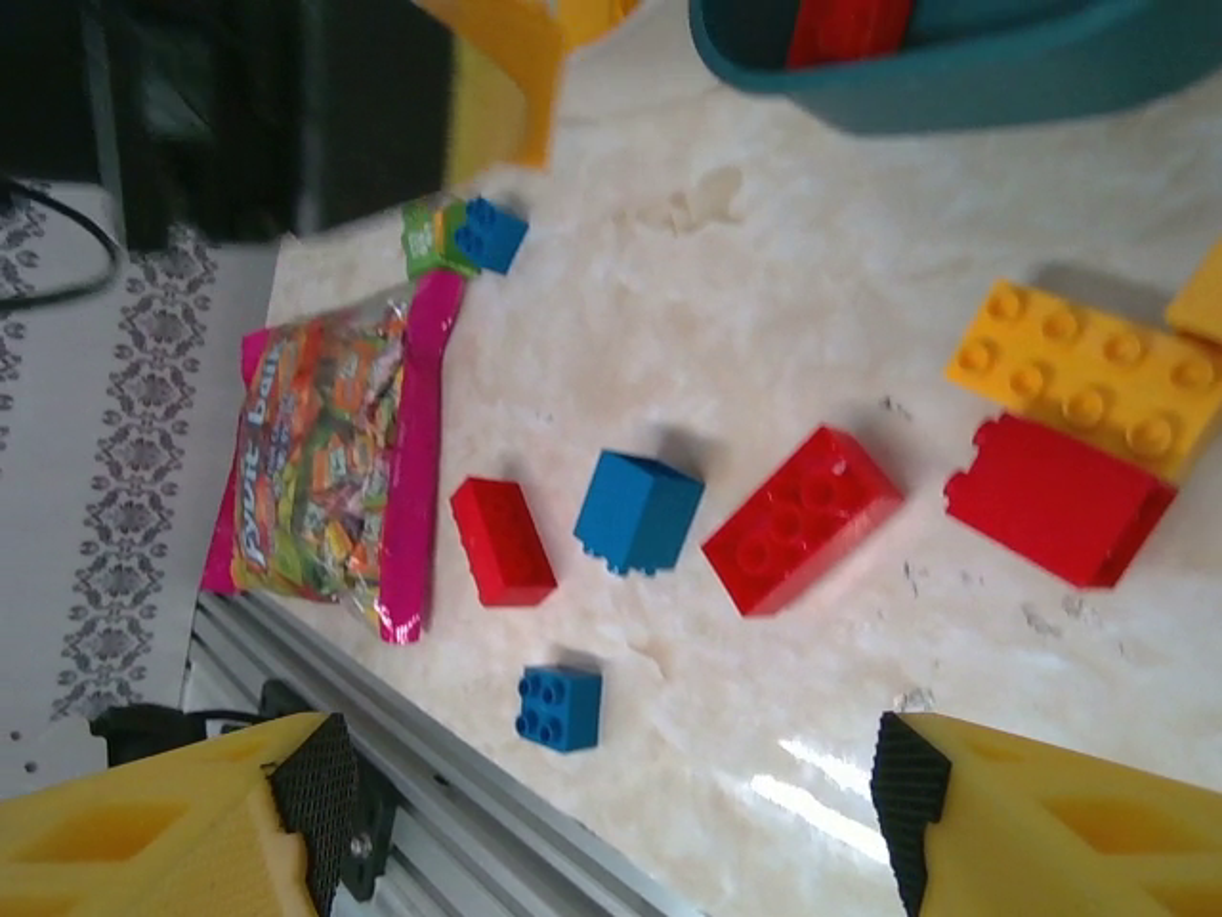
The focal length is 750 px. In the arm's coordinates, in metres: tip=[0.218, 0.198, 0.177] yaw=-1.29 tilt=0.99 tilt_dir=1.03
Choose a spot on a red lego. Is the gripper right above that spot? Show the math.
Red lego: pixel (1056, 497)
Spot straight below the gripper: (1048, 676)
Error right in the picture: about 0.016 m
Error up in the picture: about 0.045 m
Picture right, in the arm's axes = (cos(yaw), sin(yaw)) = (cos(-1.29), sin(-1.29)) = (0.277, -0.961)
Picture up, in the arm's axes = (-sin(yaw), cos(yaw)) = (0.961, 0.277)
Move = error right * picture right + error up * picture up = 0.016 * (0.277, -0.961) + 0.045 * (0.961, 0.277) = (0.048, -0.003) m
Goal = tip + move = (0.218, 0.198) + (0.048, -0.003) = (0.266, 0.195) m
Length of the move = sqrt(0.048^2 + (-0.003)^2) = 0.048 m
Lined up (within 0.02 m)? 0.048 >= 0.02, so no
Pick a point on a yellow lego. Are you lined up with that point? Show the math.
Yellow lego: pixel (1079, 373)
Spot straight below the gripper: (1048, 676)
Error right in the picture: about 0.022 m
Error up in the picture: about 0.078 m
Picture right, in the arm's axes = (cos(yaw), sin(yaw)) = (cos(-1.29), sin(-1.29)) = (0.277, -0.961)
Picture up, in the arm's axes = (-sin(yaw), cos(yaw)) = (0.961, 0.277)
Move = error right * picture right + error up * picture up = 0.022 * (0.277, -0.961) + 0.078 * (0.961, 0.277) = (0.081, 0.000) m
Goal = tip + move = (0.218, 0.198) + (0.081, 0.000) = (0.299, 0.198) m
Length of the move = sqrt(0.081^2 + 0.000^2) = 0.081 m
Lined up (within 0.02 m)? 0.081 >= 0.02, so no
